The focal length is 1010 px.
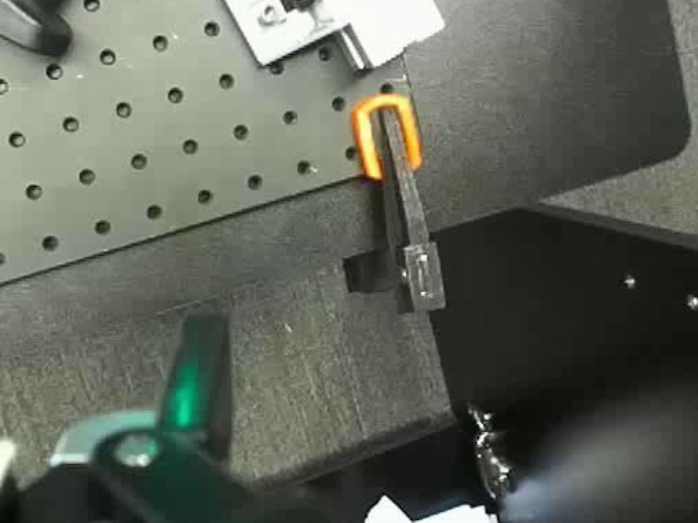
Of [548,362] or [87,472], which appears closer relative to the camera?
[87,472]

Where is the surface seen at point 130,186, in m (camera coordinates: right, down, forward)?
(-0.108, -0.037, 0.495)

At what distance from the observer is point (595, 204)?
1446 mm

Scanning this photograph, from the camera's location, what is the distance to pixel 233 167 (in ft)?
1.656

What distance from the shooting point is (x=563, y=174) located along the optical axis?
0.558 metres

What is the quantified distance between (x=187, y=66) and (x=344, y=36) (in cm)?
7.8

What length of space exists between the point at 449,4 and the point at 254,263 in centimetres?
16.9

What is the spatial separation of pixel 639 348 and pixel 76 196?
45.6cm

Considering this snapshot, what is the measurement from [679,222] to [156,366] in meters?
0.778

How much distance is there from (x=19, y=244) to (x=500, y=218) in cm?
56.7

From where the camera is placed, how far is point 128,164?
493mm

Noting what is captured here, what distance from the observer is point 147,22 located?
485mm

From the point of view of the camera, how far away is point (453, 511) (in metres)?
1.283

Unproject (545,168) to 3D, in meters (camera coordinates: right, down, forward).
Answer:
(0.108, -0.051, 0.555)

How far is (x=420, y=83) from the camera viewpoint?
20.76 inches

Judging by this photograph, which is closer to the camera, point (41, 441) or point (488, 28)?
point (488, 28)

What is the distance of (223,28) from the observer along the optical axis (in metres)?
0.493

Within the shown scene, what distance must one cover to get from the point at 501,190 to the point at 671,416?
0.963 feet

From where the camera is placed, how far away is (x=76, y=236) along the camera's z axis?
1.618 feet

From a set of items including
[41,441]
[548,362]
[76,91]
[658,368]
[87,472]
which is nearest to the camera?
[87,472]

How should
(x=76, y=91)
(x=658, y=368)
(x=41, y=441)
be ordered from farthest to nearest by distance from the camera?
(x=41, y=441) → (x=658, y=368) → (x=76, y=91)

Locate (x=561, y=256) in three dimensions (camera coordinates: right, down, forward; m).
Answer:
(0.179, -0.004, 0.854)

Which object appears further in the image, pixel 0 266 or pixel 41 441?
pixel 41 441
